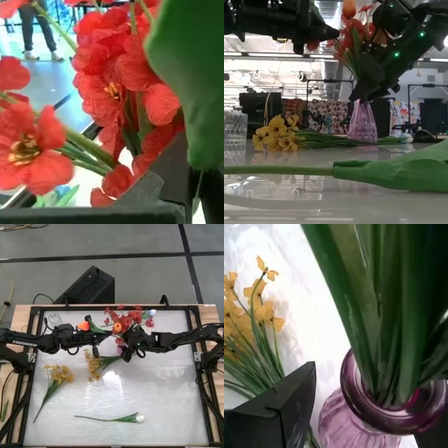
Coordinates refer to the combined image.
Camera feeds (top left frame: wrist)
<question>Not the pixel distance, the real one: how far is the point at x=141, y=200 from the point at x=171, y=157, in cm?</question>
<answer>2.4cm</answer>
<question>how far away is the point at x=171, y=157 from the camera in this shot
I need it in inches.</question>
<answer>3.2in</answer>
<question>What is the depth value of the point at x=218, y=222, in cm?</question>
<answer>7.4cm</answer>
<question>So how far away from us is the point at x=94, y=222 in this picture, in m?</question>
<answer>0.037m</answer>
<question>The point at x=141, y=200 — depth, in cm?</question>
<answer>6.2cm</answer>
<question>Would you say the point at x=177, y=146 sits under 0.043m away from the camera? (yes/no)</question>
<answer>No</answer>
